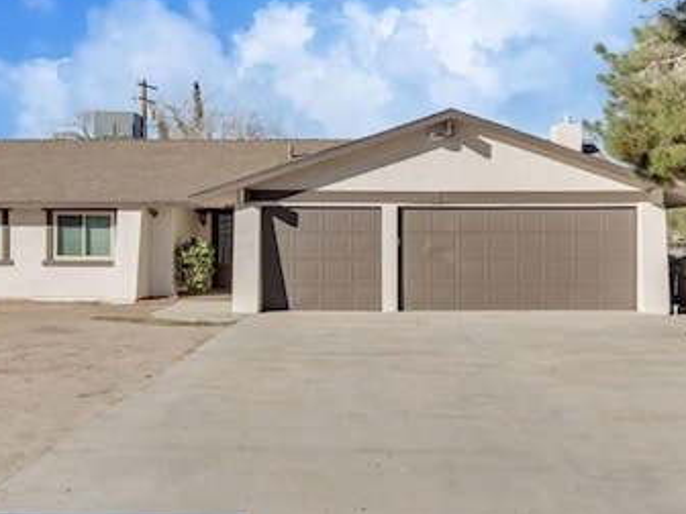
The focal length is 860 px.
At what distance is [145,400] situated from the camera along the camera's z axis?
28.7ft

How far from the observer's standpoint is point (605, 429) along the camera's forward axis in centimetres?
780

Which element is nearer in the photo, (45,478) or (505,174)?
(45,478)

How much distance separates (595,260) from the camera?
18.3 m

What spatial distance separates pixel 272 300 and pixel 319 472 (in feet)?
38.7

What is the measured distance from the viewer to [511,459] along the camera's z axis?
6730 mm

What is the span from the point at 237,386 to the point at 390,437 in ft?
8.92

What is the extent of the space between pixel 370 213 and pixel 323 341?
533 centimetres

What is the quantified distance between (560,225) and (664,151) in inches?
187

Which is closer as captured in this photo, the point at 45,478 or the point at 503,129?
the point at 45,478

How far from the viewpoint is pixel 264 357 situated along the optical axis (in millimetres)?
11627

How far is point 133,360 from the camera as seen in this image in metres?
11.5

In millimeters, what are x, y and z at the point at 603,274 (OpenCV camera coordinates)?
(5400, 340, 18289)

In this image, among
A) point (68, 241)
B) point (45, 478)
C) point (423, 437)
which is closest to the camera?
point (45, 478)

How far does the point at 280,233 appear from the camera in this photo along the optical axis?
59.4ft

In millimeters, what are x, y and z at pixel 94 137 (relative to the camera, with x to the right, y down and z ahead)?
(-8326, -4000, 28310)

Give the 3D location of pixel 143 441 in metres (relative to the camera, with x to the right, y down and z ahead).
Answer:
(-1.63, 1.50, 7.08)

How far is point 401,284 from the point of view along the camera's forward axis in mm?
18197

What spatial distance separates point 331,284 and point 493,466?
38.5ft

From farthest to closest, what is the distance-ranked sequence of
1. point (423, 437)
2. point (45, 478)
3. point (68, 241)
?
point (68, 241)
point (423, 437)
point (45, 478)

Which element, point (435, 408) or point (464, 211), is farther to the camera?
point (464, 211)

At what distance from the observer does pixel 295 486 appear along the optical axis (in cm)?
596

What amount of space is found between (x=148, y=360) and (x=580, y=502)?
708 centimetres
